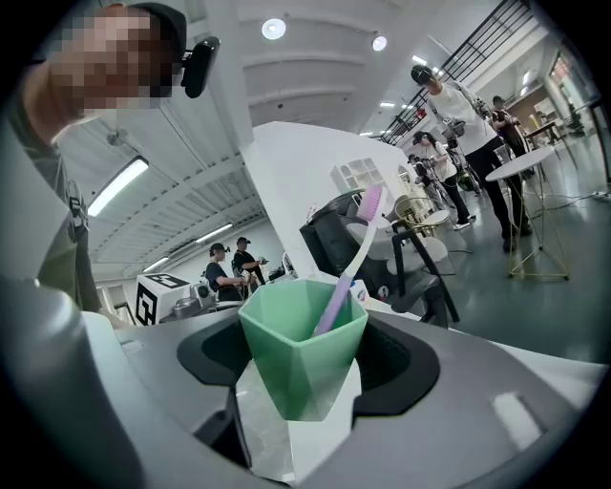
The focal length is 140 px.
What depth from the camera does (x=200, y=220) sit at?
10.641 ft

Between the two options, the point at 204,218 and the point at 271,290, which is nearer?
the point at 271,290

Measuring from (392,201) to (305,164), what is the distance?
201.1 cm

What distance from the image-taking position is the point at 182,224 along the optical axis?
9.680 ft

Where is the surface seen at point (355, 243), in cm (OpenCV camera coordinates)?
(44.0, 3.2, 124.0)

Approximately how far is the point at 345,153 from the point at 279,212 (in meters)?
2.347

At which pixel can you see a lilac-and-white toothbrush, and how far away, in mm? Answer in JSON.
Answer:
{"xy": [350, 270], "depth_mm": 94}

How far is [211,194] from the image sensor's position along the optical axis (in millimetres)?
2610

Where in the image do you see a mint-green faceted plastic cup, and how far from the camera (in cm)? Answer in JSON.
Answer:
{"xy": [304, 354], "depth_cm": 5.3}

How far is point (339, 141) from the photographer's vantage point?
296.7cm

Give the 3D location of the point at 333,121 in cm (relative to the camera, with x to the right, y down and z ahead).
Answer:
(131.0, -553.4, 564.5)

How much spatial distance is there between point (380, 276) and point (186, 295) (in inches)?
53.83

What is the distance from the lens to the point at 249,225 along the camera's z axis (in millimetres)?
4470

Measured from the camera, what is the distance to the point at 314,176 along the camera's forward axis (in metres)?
2.658

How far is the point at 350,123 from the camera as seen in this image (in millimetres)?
5530

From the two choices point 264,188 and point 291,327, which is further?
point 264,188

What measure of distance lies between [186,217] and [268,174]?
2.541 metres

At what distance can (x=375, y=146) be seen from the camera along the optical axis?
3.160 meters

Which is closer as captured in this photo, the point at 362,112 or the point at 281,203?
the point at 281,203
